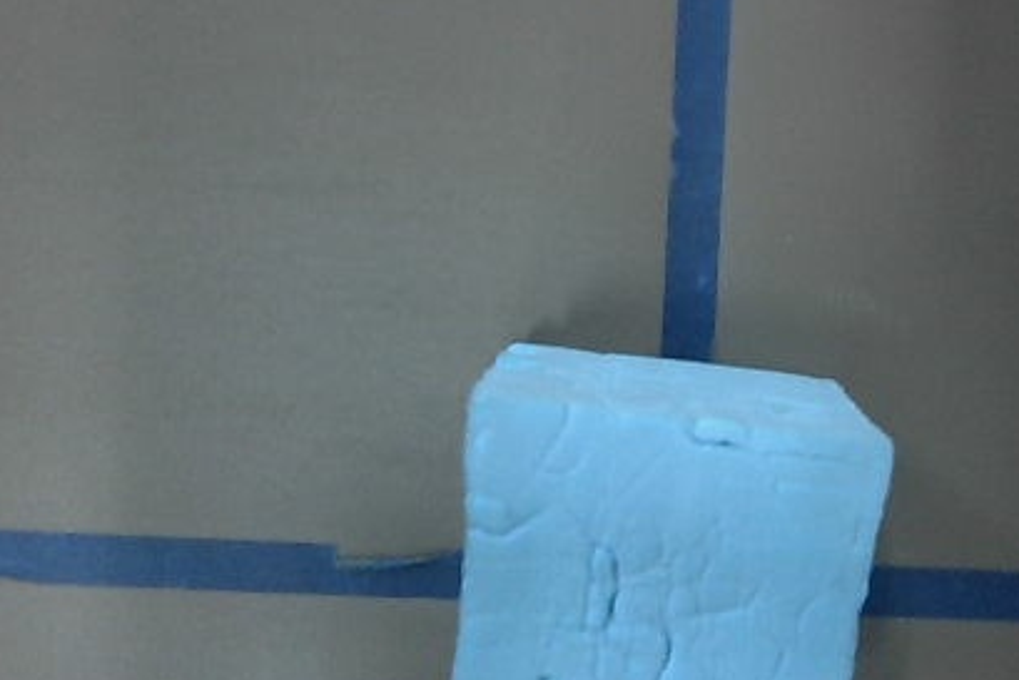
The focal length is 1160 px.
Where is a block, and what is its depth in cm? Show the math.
Location: (673, 516)
Opposite edges: (463, 577), (857, 620)
Apparent size = sqrt((857 - 463)**2 + (620 - 577)**2) = 396 px
Actual size ~ 5.4 cm
Depth = focal length * actual size / apparent size = 1160 * 5.4 / 396 = 15.8 cm
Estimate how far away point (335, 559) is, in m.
0.217
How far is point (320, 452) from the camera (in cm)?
21.5
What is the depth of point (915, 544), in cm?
21.8
